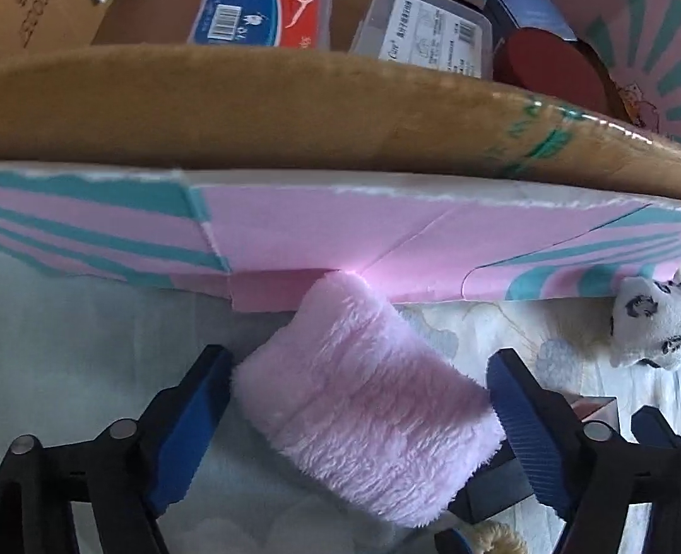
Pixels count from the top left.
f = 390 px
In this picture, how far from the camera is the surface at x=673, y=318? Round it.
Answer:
13 cm
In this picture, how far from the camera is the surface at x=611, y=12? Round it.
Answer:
16 cm
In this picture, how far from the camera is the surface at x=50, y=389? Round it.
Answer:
12 cm
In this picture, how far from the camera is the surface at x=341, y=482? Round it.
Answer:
10 cm
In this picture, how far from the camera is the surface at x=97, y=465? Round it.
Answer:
6 cm
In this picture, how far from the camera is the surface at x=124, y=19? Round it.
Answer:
13 cm
